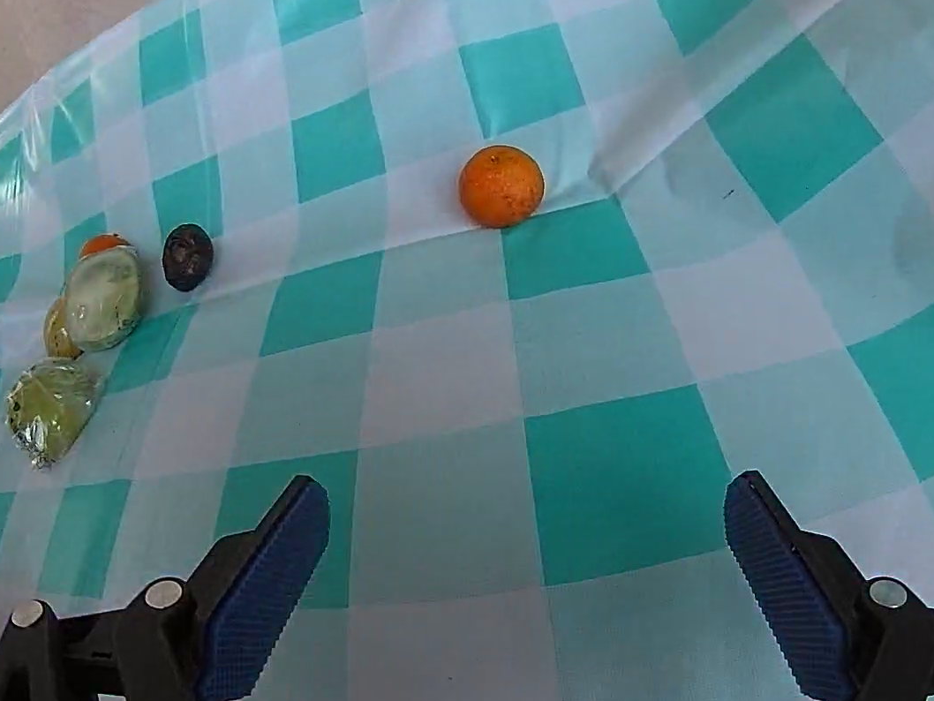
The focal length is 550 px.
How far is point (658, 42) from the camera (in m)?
0.249
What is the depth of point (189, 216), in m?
0.297
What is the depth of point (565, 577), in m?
0.134
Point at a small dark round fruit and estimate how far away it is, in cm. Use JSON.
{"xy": [190, 246], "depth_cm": 26.4}
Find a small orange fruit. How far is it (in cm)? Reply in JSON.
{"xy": [499, 183], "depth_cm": 23.0}
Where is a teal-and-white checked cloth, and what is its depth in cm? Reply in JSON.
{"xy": [881, 227], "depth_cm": 16.0}
